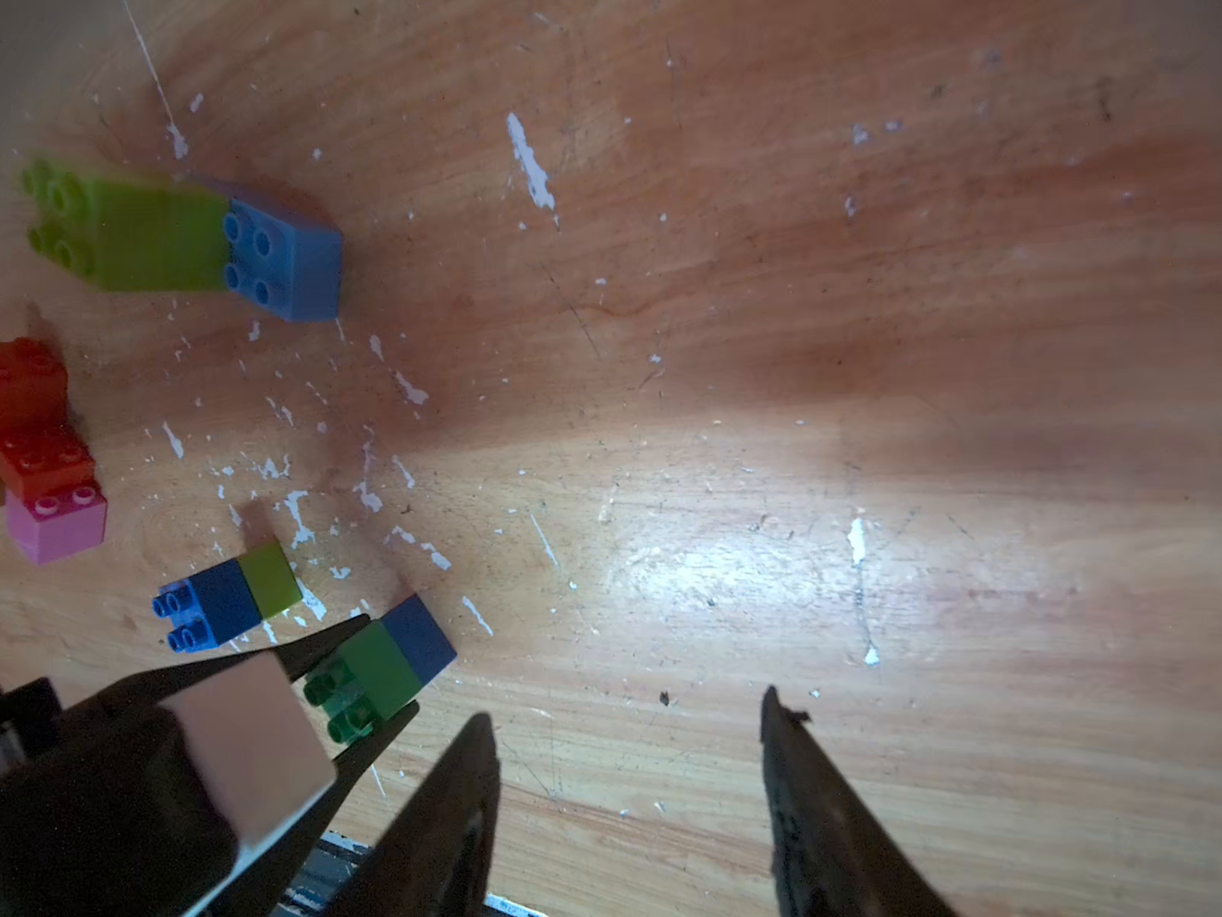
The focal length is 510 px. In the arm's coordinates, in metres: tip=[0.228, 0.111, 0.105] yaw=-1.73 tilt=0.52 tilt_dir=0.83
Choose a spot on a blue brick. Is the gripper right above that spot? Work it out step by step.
Blue brick: pixel (211, 609)
Where the gripper would land: (751, 556)
Offset right in the picture: about -0.243 m
Offset up in the picture: about -0.050 m
Picture right, in the arm's axes = (cos(yaw), sin(yaw)) = (cos(-1.73), sin(-1.73)) = (-0.159, -0.987)
Picture up, in the arm's axes = (-sin(yaw), cos(yaw)) = (0.987, -0.159)
Move = offset right * picture right + offset up * picture up = -0.243 * (-0.159, -0.987) + (-0.050) * (0.987, -0.159) = (-0.011, 0.248) m
Goal = tip + move = (0.228, 0.111) + (-0.011, 0.248) = (0.217, 0.359) m
Distance to move = sqrt((-0.011)^2 + 0.248^2) = 0.248 m
Lined up (within 0.02 m)? 0.248 >= 0.02, so no
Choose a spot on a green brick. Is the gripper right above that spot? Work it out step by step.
Green brick: pixel (266, 568)
Where the gripper would land: (751, 556)
Offset right in the picture: about -0.249 m
Offset up in the picture: about -0.043 m
Picture right, in the arm's axes = (cos(yaw), sin(yaw)) = (cos(-1.73), sin(-1.73)) = (-0.159, -0.987)
Picture up, in the arm's axes = (-sin(yaw), cos(yaw)) = (0.987, -0.159)
Move = offset right * picture right + offset up * picture up = -0.249 * (-0.159, -0.987) + (-0.043) * (0.987, -0.159) = (-0.003, 0.253) m
Goal = tip + move = (0.228, 0.111) + (-0.003, 0.253) = (0.225, 0.364) m
Distance to move = sqrt((-0.003)^2 + 0.253^2) = 0.253 m
Lined up (within 0.02 m)? 0.253 >= 0.02, so no
